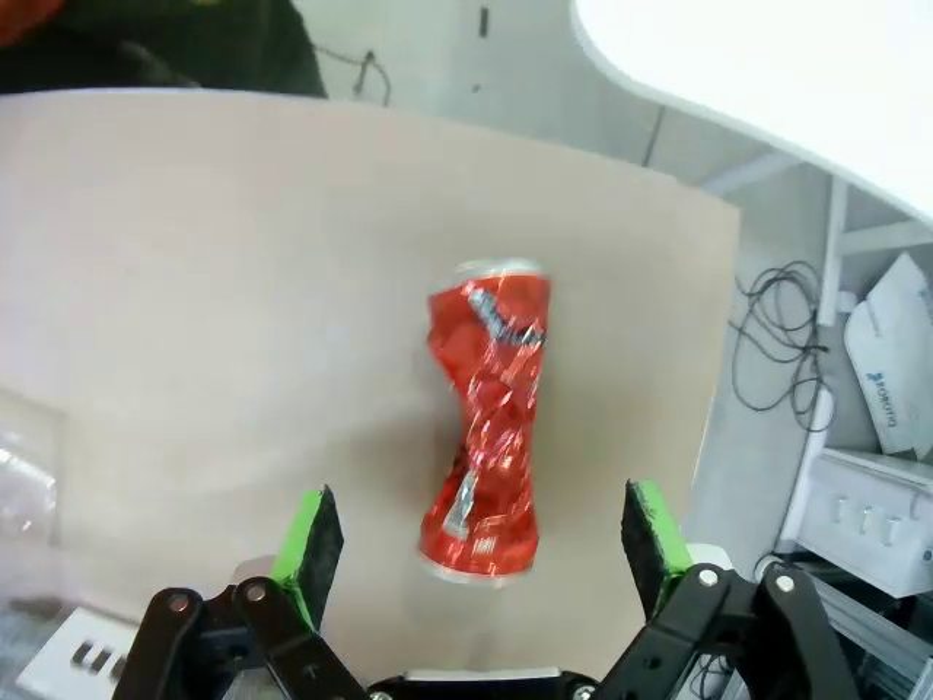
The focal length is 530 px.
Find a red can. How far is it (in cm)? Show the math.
Location: (490, 423)
Endpoints: (475, 576), (491, 270)
Size in the image = sqrt((491 - 475)**2 + (576 - 270)**2) = 306 px
Real size ~ 11.9 cm
Distance = focal length * real size / size in the image = 530 * 11.9 / 306 = 20.6 cm
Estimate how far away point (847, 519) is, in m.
1.033
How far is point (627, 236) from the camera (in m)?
0.249
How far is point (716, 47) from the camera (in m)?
0.250
